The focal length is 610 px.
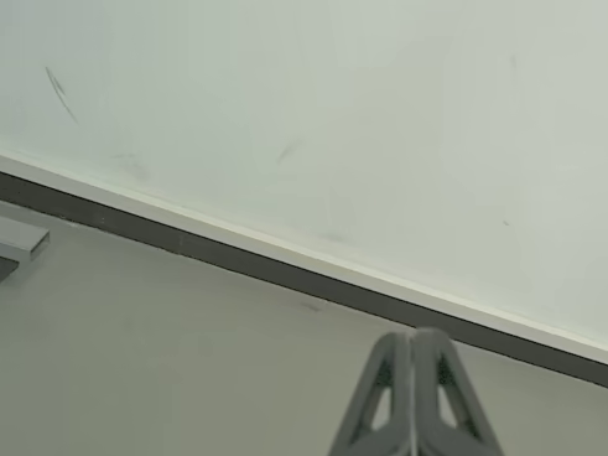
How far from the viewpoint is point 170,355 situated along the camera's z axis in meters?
0.699

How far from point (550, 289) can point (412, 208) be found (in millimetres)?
218

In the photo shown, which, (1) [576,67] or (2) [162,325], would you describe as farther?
(2) [162,325]

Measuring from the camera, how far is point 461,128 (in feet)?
2.216

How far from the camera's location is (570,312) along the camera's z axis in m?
0.771

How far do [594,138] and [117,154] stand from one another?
0.563 meters

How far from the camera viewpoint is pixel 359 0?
24.88 inches

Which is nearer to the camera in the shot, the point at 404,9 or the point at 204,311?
the point at 404,9

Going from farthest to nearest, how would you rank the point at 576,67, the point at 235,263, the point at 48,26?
the point at 235,263 > the point at 48,26 > the point at 576,67

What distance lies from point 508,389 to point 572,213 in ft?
0.831

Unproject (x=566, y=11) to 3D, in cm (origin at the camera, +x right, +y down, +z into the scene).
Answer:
(26.1, -21.6, 59.2)

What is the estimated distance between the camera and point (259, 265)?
0.821 metres

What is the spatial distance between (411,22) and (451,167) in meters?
0.166

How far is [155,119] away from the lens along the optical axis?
74.9 centimetres

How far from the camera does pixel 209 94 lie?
719 mm

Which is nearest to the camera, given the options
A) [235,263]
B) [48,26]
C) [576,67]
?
[576,67]

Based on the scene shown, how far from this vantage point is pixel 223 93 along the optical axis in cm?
71.5

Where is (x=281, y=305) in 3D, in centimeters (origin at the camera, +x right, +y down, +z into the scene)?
(-2.7, 10.3, 80.6)

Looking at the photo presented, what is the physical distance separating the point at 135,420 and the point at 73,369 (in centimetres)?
9.0

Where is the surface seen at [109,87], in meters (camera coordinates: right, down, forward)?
(-0.214, -0.156, 0.741)

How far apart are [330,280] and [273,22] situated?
325mm

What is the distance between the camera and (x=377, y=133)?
0.700 metres

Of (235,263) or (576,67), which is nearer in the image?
(576,67)
